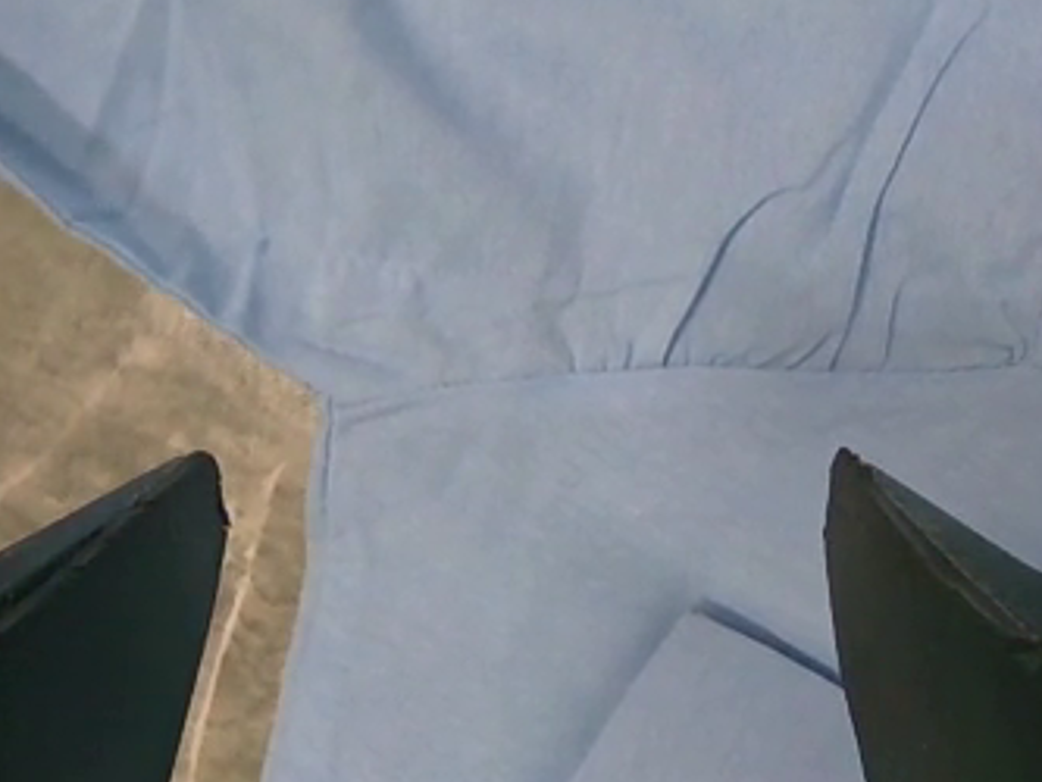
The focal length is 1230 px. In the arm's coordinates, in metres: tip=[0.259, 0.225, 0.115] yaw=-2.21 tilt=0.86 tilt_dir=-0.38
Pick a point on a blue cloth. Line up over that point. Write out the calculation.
Blue cloth: at (693, 45)
Spot straight below the gripper: (687, 406)
Gap right in the picture ≈ 0.001 m
Gap up in the picture ≈ 0.071 m
Picture right, in the arm's axes = (cos(yaw), sin(yaw)) = (cos(-2.21), sin(-2.21)) = (-0.597, -0.803)
Picture up, in the arm's axes = (-sin(yaw), cos(yaw)) = (0.803, -0.597)
Move = gap right × picture right + gap up × picture up = 0.001 × (-0.597, -0.803) + 0.071 × (0.803, -0.597) = (0.056, -0.043) m
Goal = tip + move = (0.259, 0.225) + (0.056, -0.043) = (0.315, 0.182) m
Distance to move = √(0.056² + (-0.043)²) = 0.071 m
Lined up already (within 0.02 m)? 0.071 ≥ 0.02, so no
